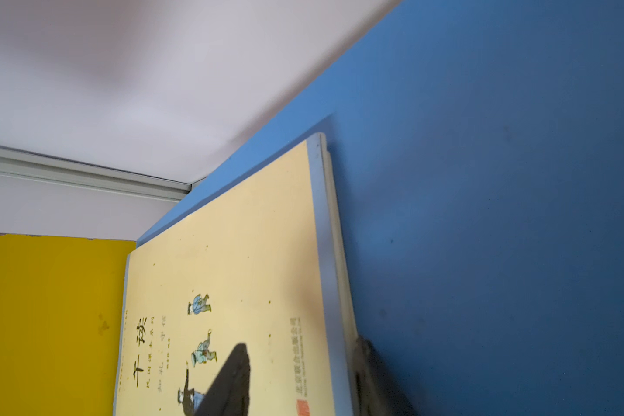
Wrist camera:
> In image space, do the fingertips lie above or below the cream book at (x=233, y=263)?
below
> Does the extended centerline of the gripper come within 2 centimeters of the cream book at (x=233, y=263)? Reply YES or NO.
NO
